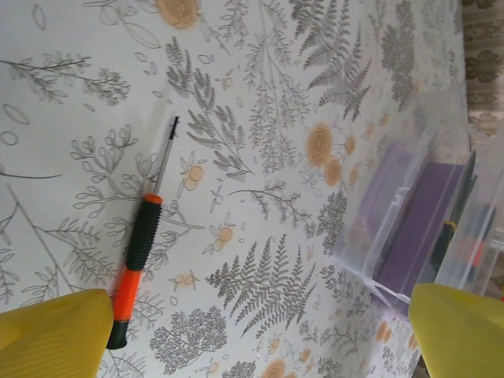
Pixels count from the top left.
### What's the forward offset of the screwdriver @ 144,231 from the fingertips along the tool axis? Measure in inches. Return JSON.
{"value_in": 3.3}

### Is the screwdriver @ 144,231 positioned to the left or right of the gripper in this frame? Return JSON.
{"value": "left"}

